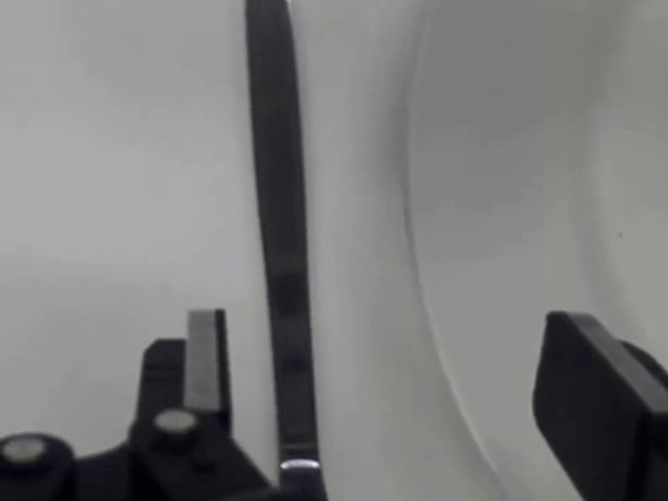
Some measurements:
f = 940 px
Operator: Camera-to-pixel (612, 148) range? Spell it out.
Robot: twenty-three centimetres
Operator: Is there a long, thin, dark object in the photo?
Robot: Yes, there is a long, thin, dark object.
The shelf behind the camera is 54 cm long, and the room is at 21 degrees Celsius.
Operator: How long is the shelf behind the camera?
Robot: The shelf is 54 cm long.
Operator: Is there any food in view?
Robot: No, none in view.
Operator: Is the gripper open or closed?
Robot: The gripper is open.
